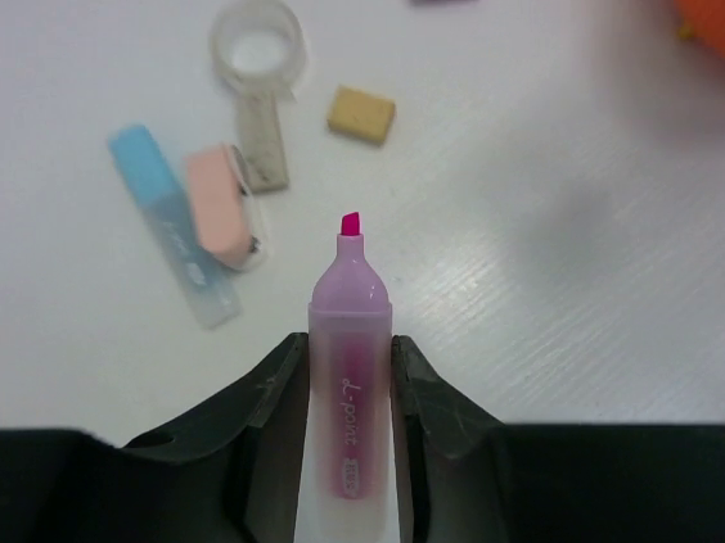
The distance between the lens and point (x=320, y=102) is 285 mm.
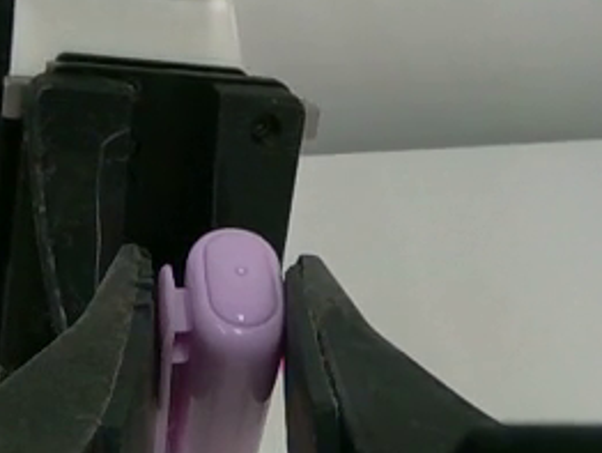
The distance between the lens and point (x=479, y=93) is 943 mm.
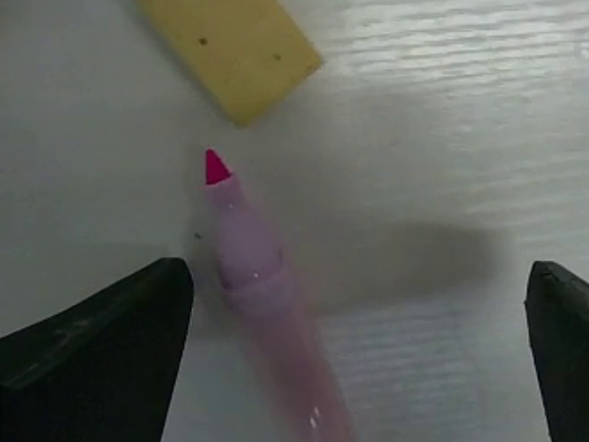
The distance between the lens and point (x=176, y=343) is 145 mm.
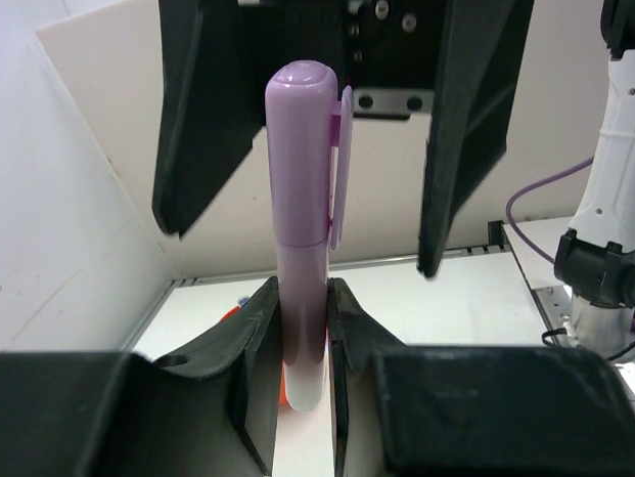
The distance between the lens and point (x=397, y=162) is 762 mm.
